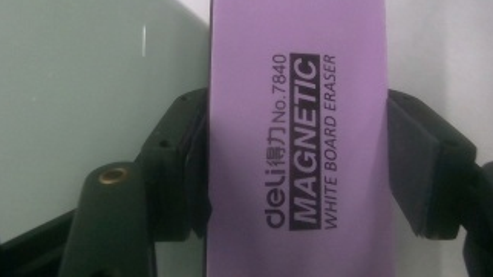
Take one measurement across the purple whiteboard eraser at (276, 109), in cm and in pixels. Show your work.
Real size ≈ 4.3 cm
Opposite edges: (210, 109), (385, 109)
Apparent size = 385 - 210 = 175 px
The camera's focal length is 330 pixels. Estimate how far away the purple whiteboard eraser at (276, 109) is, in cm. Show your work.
Distance from the camera = focal length × real size / apparent size = 330 × 4.3 / 175 = 8.1 cm
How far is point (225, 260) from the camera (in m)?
0.075
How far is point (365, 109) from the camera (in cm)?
8.3
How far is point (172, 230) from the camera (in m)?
0.067
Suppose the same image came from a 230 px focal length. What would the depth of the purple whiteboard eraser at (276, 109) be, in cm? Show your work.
Distance from the camera = focal length × real size / apparent size = 230 × 4.3 / 175 = 5.7 cm
